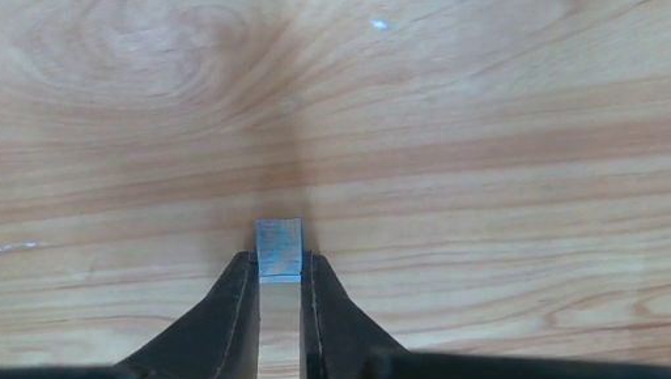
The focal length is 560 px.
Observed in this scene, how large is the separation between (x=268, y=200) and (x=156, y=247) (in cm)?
3.4

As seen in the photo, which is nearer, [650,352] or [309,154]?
[309,154]

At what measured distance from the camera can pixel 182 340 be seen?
0.086 meters

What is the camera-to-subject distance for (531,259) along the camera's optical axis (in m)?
0.156

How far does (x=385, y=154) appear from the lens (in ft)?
0.467

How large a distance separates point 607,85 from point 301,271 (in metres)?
0.086

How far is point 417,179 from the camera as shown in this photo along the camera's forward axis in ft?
0.477

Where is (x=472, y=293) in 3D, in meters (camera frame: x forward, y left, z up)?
(0.159, -0.037, -0.029)

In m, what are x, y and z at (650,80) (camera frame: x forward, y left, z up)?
(0.141, -0.074, 0.026)

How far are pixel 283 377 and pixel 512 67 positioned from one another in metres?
0.105

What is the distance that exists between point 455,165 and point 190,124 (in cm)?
6.7

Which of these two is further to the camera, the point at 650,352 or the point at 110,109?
the point at 650,352

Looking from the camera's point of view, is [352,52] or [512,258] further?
[512,258]

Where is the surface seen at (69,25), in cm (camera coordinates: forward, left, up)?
(12.5, 6.2, 3.8)

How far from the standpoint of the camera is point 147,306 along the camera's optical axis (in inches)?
6.02

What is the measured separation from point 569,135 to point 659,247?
0.140 ft

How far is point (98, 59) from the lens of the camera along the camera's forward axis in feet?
0.421

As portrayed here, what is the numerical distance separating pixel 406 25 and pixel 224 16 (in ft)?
0.137

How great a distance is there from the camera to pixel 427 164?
0.472ft

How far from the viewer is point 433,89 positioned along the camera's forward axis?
13.7cm

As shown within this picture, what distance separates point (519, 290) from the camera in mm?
159
